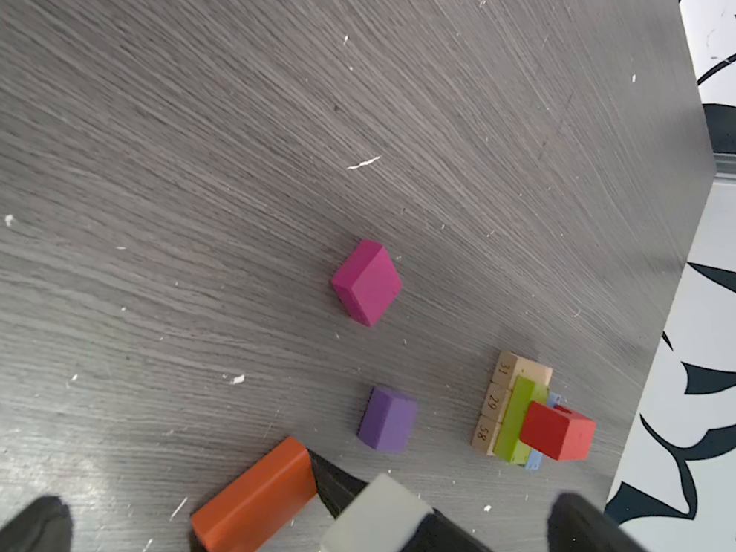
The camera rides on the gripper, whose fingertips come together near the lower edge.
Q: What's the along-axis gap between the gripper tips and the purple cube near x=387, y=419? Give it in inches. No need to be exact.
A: 6 inches
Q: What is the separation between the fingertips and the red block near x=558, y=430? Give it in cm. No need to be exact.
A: 33 centimetres
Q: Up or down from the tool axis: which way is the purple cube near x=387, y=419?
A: down
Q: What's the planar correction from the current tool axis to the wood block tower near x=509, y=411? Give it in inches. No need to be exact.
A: 6 inches right, 8 inches down
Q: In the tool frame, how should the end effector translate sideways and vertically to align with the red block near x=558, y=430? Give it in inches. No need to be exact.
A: 7 inches right, 7 inches down
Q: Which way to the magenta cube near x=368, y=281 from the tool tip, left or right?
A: right
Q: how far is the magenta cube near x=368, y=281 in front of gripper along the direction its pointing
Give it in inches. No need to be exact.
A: 6 inches
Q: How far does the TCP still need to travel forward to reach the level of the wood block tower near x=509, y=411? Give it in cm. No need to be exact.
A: 22 centimetres
